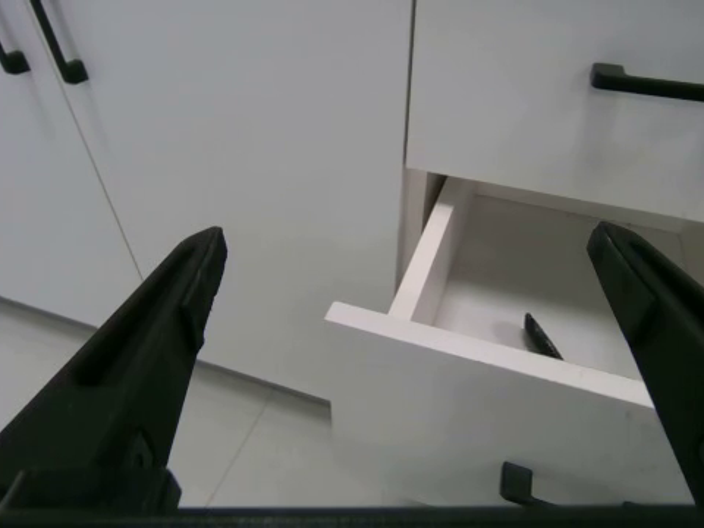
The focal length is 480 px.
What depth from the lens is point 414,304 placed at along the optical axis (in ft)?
1.24

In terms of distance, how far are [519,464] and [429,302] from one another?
0.512 ft

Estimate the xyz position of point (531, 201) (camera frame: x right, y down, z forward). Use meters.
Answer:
(0.249, -0.087, 0.661)

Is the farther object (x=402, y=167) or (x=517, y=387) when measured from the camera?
(x=402, y=167)

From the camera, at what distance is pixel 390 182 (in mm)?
460

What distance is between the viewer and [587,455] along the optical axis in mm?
313

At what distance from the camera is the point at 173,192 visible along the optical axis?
0.57 metres

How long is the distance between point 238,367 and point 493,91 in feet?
1.80

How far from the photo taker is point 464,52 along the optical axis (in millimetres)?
370

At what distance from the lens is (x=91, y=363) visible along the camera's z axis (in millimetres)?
84

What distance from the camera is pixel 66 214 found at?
0.66 m

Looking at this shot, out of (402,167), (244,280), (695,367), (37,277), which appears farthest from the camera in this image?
(37,277)

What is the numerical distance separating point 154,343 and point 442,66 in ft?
1.16

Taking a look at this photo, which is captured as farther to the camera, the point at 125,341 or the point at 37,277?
the point at 37,277

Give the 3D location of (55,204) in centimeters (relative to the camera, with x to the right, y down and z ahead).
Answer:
(-39.4, -7.9, 65.8)

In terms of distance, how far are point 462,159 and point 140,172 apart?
14.56 inches

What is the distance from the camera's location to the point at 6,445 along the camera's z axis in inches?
2.74
